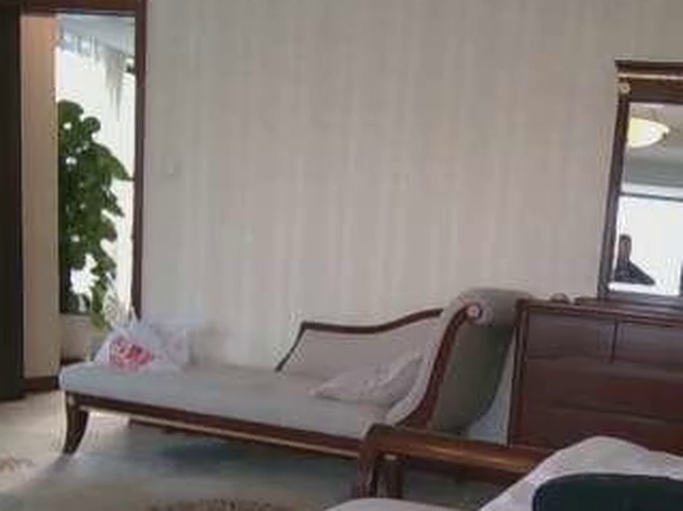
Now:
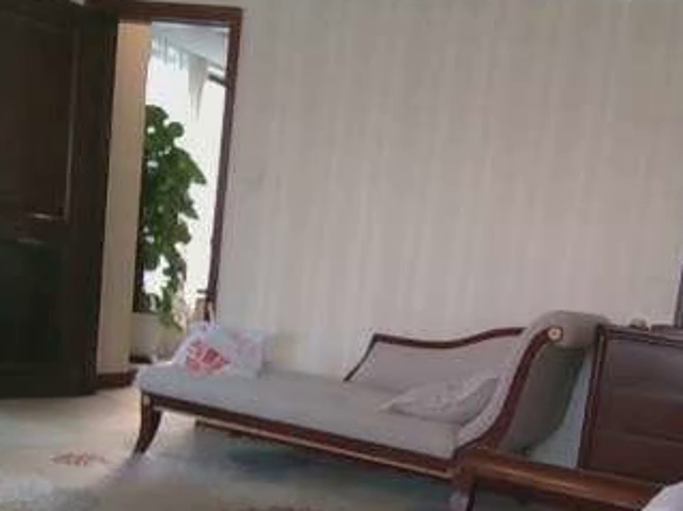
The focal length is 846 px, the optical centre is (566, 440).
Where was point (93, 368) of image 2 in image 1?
[20, 372]
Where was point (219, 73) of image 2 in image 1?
[132, 65]
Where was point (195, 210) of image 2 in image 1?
[120, 207]
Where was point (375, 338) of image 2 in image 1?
[304, 326]
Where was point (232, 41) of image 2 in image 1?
[138, 31]
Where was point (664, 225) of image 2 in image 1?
[582, 199]
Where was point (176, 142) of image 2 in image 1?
[94, 137]
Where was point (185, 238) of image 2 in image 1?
[111, 236]
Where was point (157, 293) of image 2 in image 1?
[86, 293]
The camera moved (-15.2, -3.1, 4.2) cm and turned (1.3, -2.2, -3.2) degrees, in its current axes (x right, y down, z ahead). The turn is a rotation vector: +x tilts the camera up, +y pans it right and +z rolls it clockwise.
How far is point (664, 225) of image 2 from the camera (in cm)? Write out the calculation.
Same point in image 1: (582, 199)
Lens distortion: small
Corrected for the turn = (582, 199) rotated by (-1.3, 2.2, 3.2) degrees = (627, 221)
Shift in x = 627 - 664 = -37 px
Pixels from centre = 627 - 566 = 61 px
Depth = (focal length * move right - pixels from centre * move ahead) / shift = (846 * (-15.2) - 61 * 4.2) / (-37) = (-12859.2 - 256.2) / (-37) = -13115.4 / (-37) = 354.5 cm
